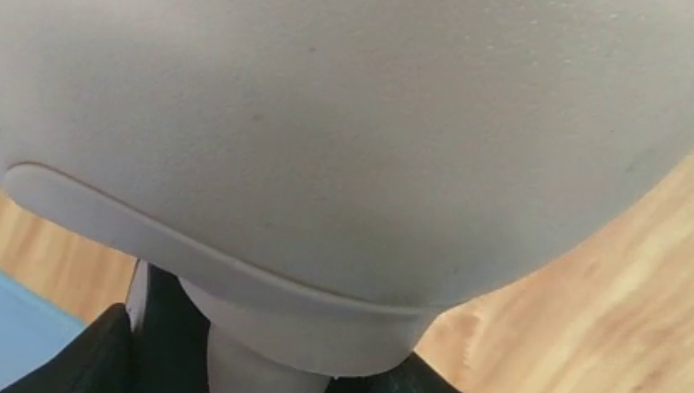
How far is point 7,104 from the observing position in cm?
8.1

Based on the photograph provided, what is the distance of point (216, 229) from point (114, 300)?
0.321 metres

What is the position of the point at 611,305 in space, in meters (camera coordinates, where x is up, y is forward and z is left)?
(-0.047, 0.320, -0.112)

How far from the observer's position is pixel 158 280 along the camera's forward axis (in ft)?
0.395

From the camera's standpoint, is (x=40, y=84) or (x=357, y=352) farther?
(x=357, y=352)

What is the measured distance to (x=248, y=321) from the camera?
104 millimetres

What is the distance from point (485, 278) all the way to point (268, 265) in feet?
0.091

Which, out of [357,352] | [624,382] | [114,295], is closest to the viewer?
[357,352]

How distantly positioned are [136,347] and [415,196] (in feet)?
0.210

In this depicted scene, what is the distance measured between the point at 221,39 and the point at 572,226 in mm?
48

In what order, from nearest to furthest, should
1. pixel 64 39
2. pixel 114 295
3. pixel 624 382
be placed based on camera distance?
pixel 64 39
pixel 624 382
pixel 114 295

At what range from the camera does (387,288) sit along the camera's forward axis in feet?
0.306

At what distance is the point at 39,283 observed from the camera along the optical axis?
392 mm

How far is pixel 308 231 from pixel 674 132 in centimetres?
4.3

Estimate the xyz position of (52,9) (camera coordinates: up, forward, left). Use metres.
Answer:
(0.019, 0.073, 0.030)

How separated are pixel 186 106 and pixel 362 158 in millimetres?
20

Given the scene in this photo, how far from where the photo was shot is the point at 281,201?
0.274ft

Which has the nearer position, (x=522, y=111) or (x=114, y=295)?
(x=522, y=111)

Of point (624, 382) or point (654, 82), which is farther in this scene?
point (624, 382)

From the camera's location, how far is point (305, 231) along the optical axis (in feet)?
0.283

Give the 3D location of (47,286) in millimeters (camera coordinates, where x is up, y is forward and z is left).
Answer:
(-51, 390, 169)

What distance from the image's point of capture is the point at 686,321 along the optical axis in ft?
1.034

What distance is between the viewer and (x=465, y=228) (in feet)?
0.284
